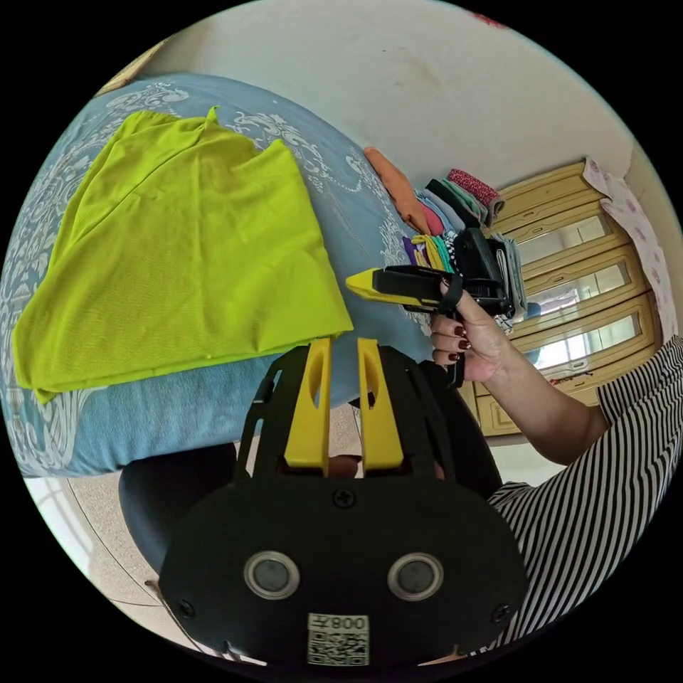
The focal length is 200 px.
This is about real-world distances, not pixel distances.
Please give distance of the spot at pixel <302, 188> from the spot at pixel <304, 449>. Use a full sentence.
Going straight from the spot at pixel <302, 188> to the spot at pixel <304, 449> covers 40.9 centimetres.
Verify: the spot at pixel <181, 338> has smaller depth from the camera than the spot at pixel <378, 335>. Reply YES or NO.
YES
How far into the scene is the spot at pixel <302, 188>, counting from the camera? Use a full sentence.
The spot at pixel <302, 188> sits 29.8 centimetres from the camera.
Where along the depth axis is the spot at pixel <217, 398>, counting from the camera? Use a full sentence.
The spot at pixel <217, 398> lies at roughly 17.7 centimetres from the camera.
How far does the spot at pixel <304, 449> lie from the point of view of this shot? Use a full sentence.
In this image, the depth of the spot at pixel <304, 449> is roughly 6.5 centimetres.
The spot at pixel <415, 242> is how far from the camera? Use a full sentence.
From where the picture was taken, the spot at pixel <415, 242> is about 76.7 centimetres away.
